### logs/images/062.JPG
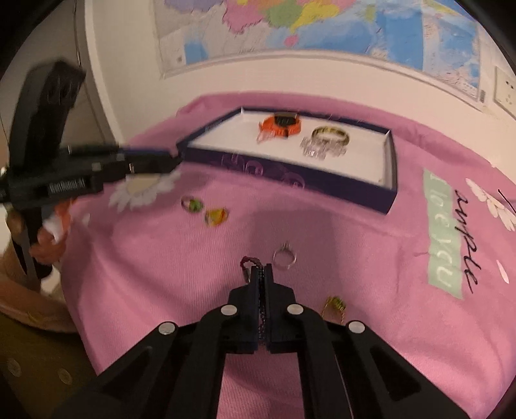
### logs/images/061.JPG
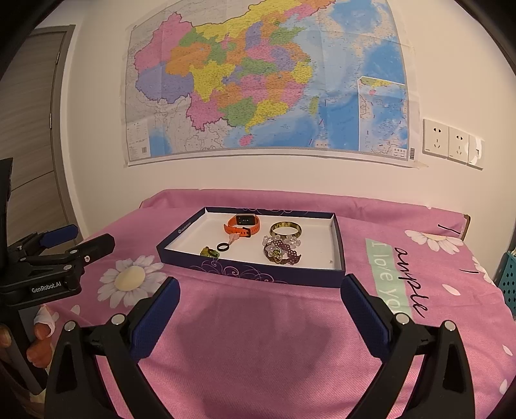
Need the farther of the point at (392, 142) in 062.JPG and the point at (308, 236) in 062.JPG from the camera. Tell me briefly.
the point at (392, 142) in 062.JPG
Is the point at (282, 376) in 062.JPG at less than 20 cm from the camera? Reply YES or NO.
YES
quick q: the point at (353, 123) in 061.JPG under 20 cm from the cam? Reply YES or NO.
NO
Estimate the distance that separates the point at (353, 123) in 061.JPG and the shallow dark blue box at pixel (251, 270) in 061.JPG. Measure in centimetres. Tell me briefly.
It's about 39 cm.
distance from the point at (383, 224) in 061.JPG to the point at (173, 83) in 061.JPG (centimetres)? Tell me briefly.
They're about 71 cm apart.
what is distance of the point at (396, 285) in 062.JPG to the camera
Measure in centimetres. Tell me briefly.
It's about 12 cm away.
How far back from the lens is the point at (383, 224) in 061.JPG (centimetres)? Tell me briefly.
Estimated at 42 cm.
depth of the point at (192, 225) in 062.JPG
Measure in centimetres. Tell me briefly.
19 cm from the camera.
